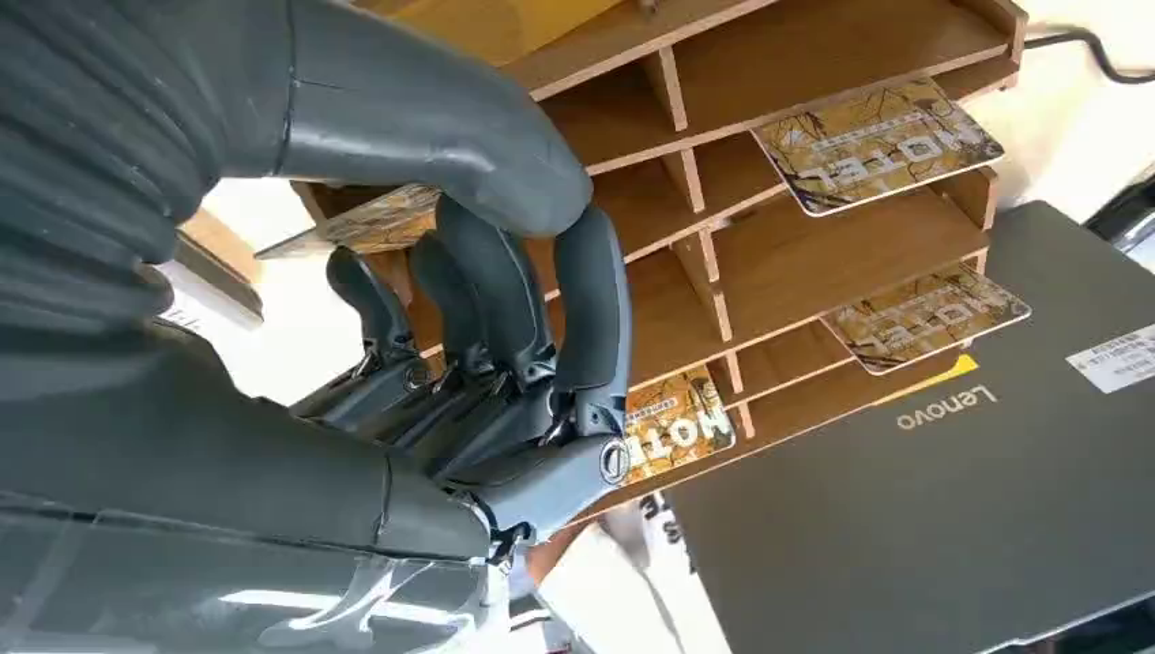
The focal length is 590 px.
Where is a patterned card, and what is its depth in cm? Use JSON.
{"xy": [892, 139], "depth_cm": 15.6}
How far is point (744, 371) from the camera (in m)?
0.222
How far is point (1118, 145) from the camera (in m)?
0.417
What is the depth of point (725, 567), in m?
0.322
